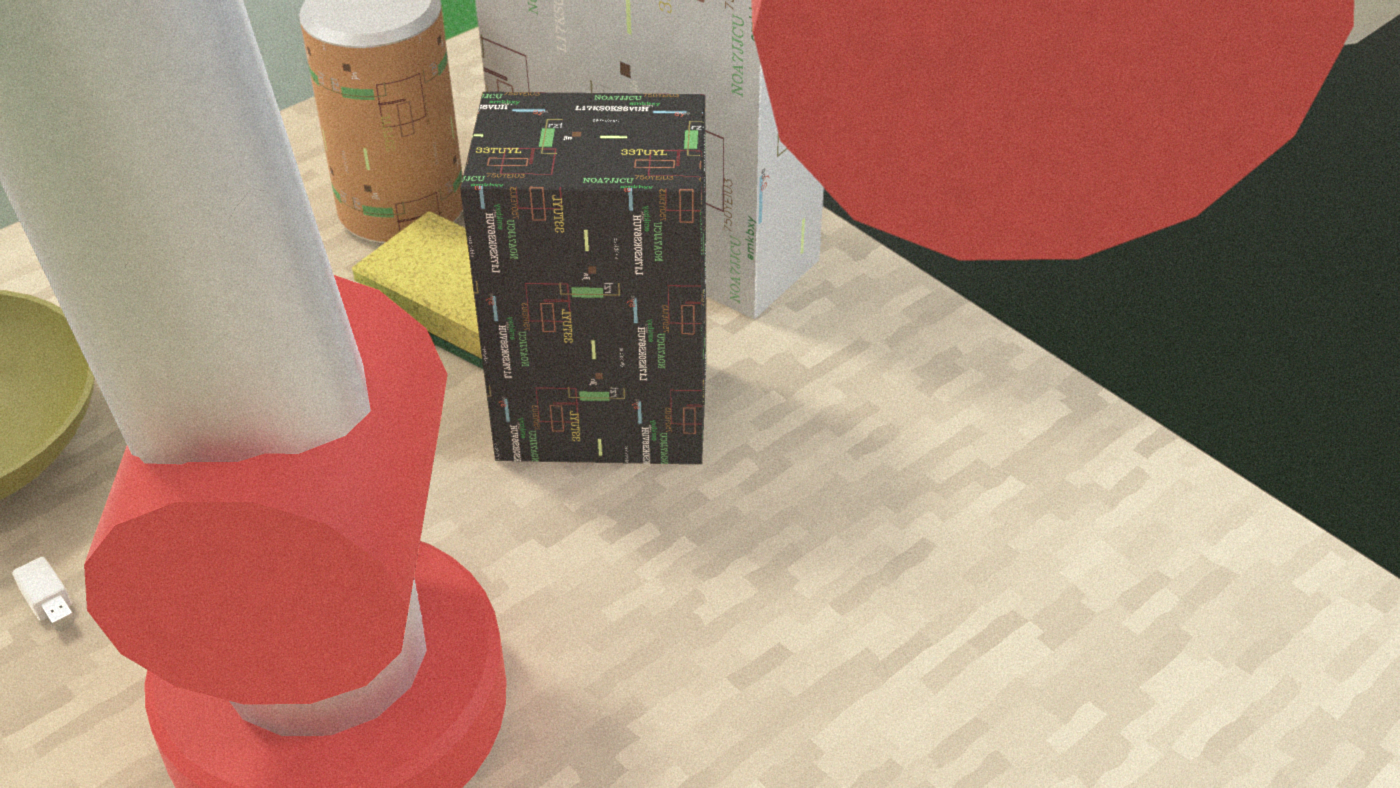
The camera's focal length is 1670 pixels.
Between the can @ column 384, row 111 and the box @ column 590, row 274, the one lying at greater depth is the can.
Between the spot at pixel column 77, row 580 and the spot at pixel column 439, row 218, the one lying at greater depth is the spot at pixel column 439, row 218.
Between the plug @ column 45, row 593 and the spot at pixel column 221, row 490, the one lying at greater depth is the plug @ column 45, row 593.
Between the spot at pixel column 432, row 278 and the spot at pixel column 570, row 312, the one lying at greater depth is the spot at pixel column 432, row 278.
The camera sees the spot at pixel column 656, row 505 at a depth of 71 centimetres.
The distance between the lens and the spot at pixel column 622, row 434 is 72 centimetres.
